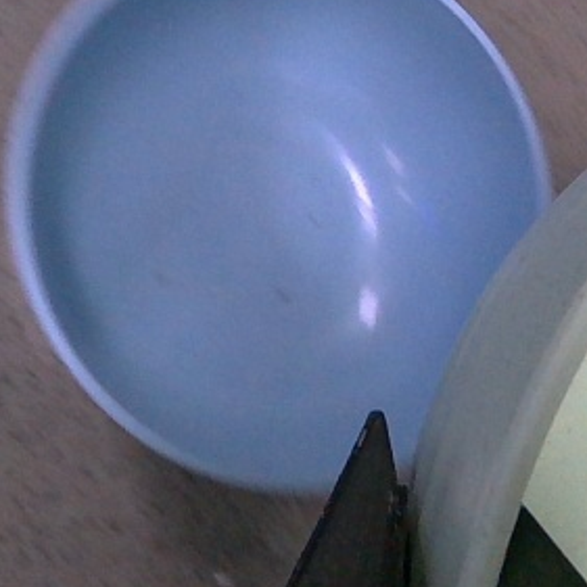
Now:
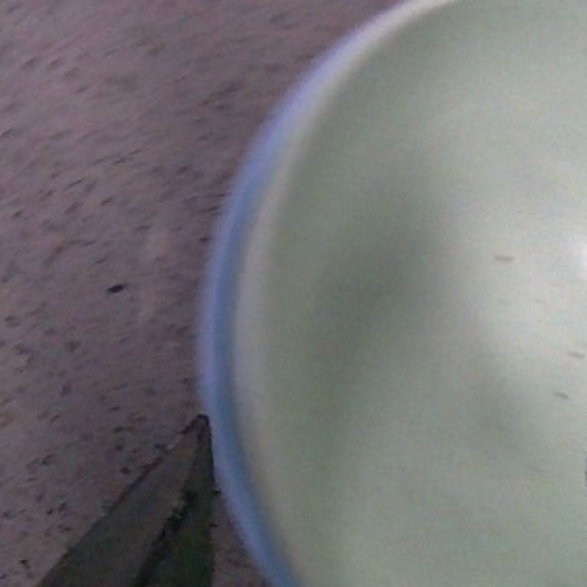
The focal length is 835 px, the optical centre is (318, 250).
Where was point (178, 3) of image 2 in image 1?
out of view
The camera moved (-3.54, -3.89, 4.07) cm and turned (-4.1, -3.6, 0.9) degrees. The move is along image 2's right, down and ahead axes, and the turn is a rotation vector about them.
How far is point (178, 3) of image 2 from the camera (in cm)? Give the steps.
Same point in image 1: out of view, so can't triangulate
Depth by eye ≈ 20.1 cm
